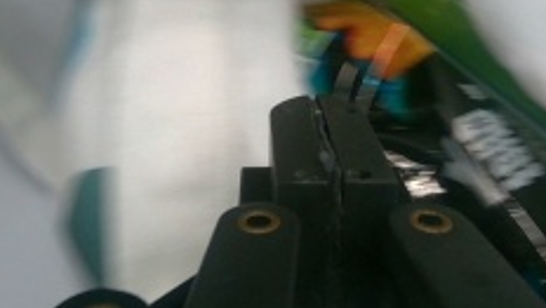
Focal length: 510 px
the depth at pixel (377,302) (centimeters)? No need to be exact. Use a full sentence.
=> Pixel (377,302) appears at a camera distance of 8 cm.
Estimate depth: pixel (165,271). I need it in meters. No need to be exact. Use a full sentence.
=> From where the picture was taken, pixel (165,271) is about 0.12 m away.
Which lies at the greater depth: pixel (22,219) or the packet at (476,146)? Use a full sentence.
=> Depth comparison of pixel (22,219) and the packet at (476,146): the farther is pixel (22,219).
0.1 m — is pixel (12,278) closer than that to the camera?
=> no
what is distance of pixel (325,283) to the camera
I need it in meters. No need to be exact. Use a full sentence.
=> The z-distance from the camera to pixel (325,283) is 0.08 m.
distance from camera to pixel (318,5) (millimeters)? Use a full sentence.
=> Pixel (318,5) has a depth from the camera of 183 mm.
